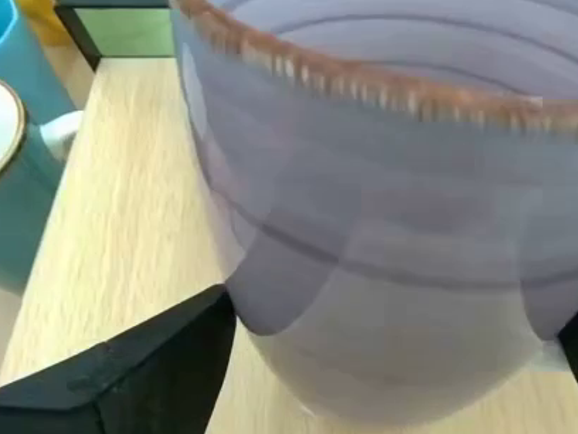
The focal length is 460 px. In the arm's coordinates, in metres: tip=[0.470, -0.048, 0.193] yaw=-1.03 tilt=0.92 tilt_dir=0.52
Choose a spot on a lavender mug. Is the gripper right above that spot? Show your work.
Lavender mug: pixel (456, 112)
Where the gripper would land: (387, 360)
Error right in the image ≈ -0.003 m
Error up in the image ≈ -0.010 m (as if seen from straight overhead; perspective puts the point's pixel above the landing spot)
Image right, in the arm's axes = (cos(yaw), sin(yaw)) = (cos(-1.03), sin(-1.03)) = (0.515, -0.857)
Image up, in the arm's axes = (-sin(yaw), cos(yaw)) = (0.857, 0.515)
Move = error right × image right + error up × image up = -0.003 × (0.515, -0.857) + (-0.010) × (0.857, 0.515) = (-0.010, -0.003) m
Target = tip + move = (0.470, -0.048) + (-0.010, -0.003) = (0.460, -0.051) m
Distance to move = √((-0.010)² + (-0.003)²) = 0.010 m
Lined up (within 0.02 m)? 0.010 < 0.02, so yes
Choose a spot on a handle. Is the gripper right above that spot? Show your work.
Handle: pixel (57, 132)
Where the gripper would land: (387, 360)
Error right in the image ≈ -0.171 m
Error up in the image ≈ 0.131 m
Image right, in the arm's axes = (cos(yaw), sin(yaw)) = (cos(-1.03), sin(-1.03)) = (0.515, -0.857)
Image up, in the arm's axes = (-sin(yaw), cos(yaw)) = (0.857, 0.515)
Move = error right × image right + error up × image up = -0.171 × (0.515, -0.857) + 0.131 × (0.857, 0.515) = (0.024, 0.214) m
Target = tip + move = (0.470, -0.048) + (0.024, 0.214) = (0.494, 0.166) m
Distance to move = √(0.024² + 0.214²) = 0.215 m
Lined up (within 0.02 m)? 0.215 ≥ 0.02, so no
